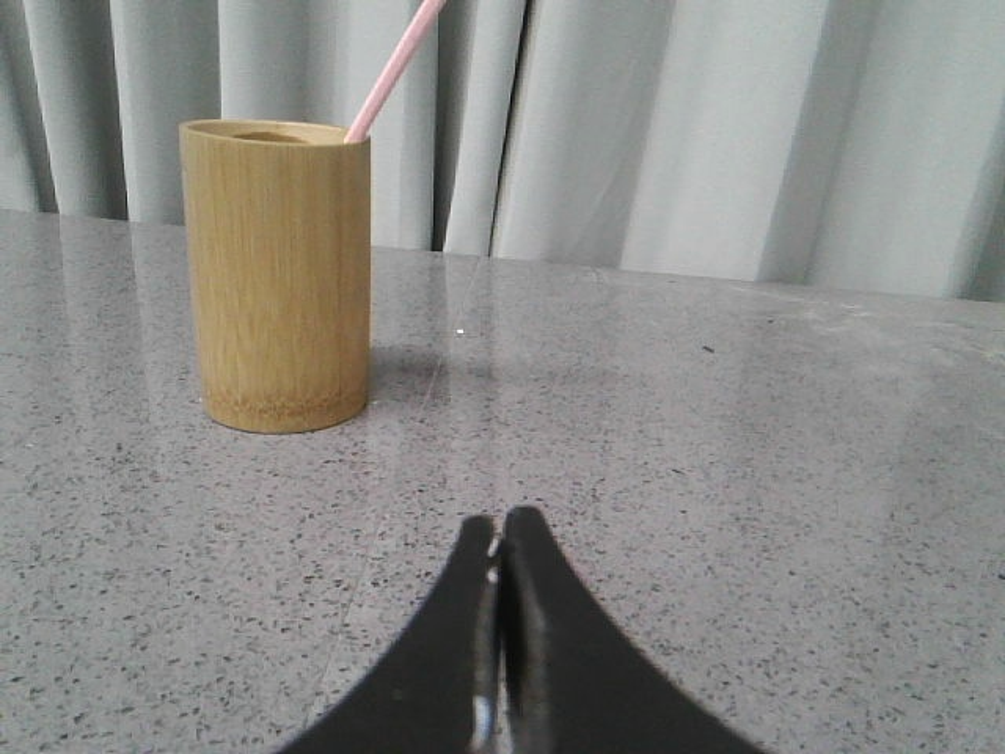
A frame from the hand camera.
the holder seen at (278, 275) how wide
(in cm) 7.5
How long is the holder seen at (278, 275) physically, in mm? 148
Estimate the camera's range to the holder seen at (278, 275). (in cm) 31.9
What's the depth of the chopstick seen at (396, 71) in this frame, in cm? 32.5
